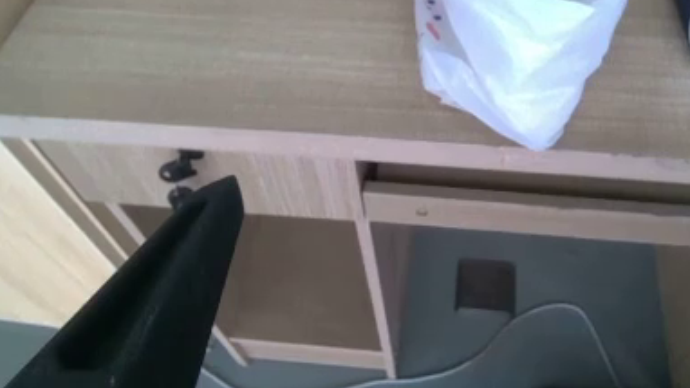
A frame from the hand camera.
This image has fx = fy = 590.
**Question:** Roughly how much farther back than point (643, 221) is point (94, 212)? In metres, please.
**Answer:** Roughly 0.234 metres.

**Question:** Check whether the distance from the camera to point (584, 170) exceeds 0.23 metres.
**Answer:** yes

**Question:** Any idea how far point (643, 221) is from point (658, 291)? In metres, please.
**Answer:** About 0.669 metres.

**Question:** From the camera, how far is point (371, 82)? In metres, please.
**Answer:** That's 0.486 metres.

